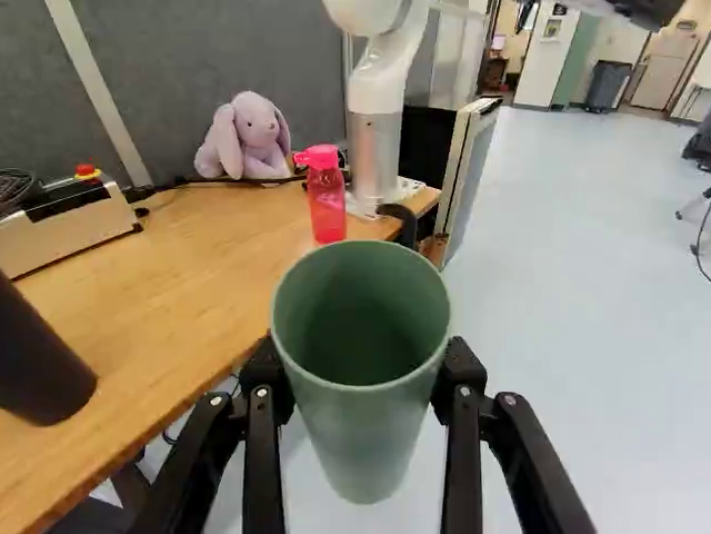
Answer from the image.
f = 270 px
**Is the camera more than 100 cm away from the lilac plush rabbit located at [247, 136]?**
No.

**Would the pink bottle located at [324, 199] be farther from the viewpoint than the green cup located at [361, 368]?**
Yes.

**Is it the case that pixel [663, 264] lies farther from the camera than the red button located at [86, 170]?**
Yes.

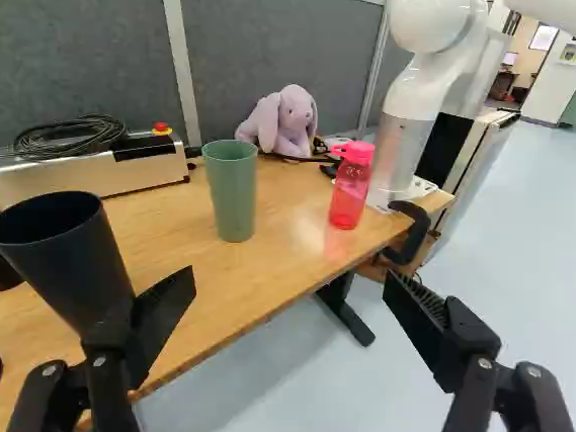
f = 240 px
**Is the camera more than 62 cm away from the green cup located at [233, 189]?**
No.

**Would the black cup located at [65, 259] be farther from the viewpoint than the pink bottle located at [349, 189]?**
No.

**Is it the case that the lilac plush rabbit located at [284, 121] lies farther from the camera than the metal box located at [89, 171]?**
Yes.

